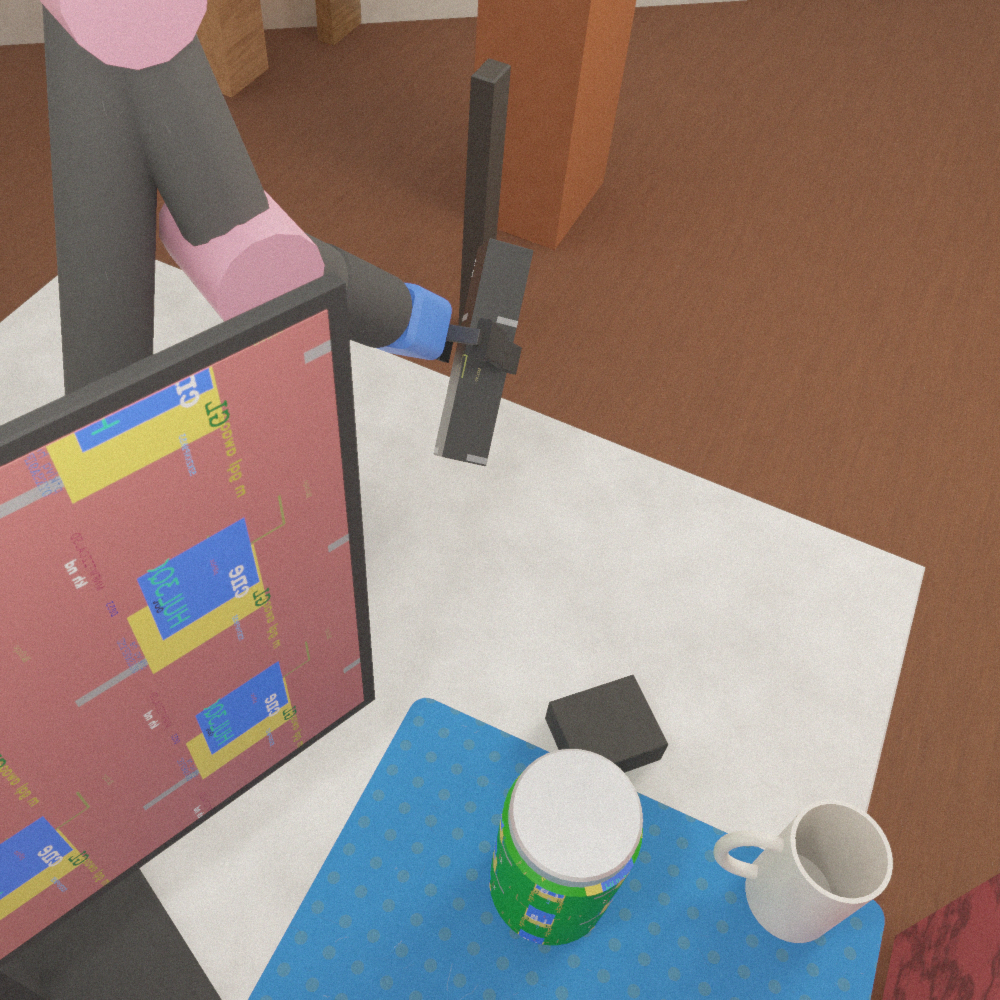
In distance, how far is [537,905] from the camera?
23.56 inches

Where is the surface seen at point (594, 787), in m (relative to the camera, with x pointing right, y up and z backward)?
(0.058, -0.176, -0.588)

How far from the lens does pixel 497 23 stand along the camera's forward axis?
2.088m

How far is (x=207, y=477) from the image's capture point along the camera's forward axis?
1.201 feet

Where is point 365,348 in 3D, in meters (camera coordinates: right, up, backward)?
(-0.142, 0.160, -1.012)

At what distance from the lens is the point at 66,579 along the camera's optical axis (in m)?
0.350

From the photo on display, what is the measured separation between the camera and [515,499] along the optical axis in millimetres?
906

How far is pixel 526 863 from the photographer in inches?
22.55

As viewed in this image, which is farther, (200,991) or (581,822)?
(200,991)

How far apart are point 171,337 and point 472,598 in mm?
440

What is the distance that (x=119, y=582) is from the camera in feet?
1.219

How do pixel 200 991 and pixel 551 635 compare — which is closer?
pixel 200 991

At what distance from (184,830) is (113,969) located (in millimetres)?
157

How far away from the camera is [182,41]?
443 millimetres

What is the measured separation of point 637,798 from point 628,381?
1.695 metres

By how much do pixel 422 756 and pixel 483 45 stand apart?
1.846 m

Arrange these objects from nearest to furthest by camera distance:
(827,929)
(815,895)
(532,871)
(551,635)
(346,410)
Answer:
(346,410), (532,871), (815,895), (827,929), (551,635)
